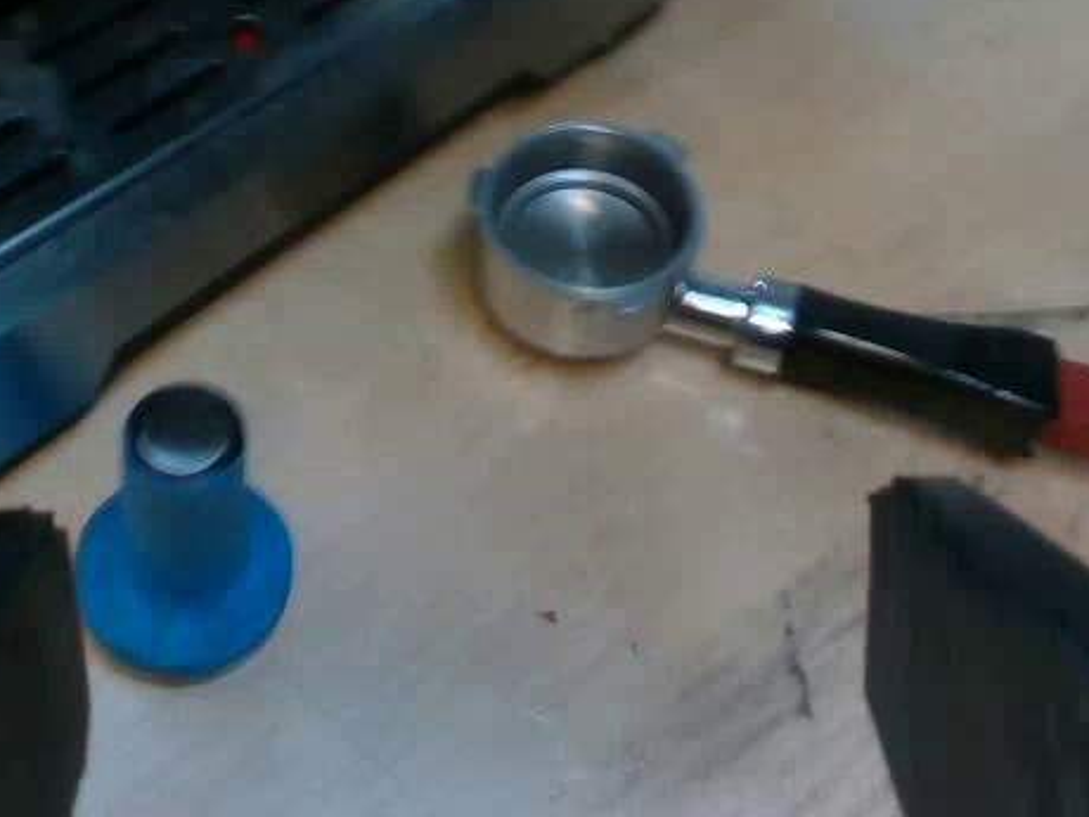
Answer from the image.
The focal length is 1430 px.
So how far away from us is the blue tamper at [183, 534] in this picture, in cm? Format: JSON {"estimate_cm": 29.8}
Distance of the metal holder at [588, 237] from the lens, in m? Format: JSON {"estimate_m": 0.398}
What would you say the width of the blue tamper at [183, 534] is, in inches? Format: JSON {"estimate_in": 1.9}
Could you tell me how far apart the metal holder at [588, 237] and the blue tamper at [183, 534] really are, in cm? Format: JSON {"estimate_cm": 15.2}
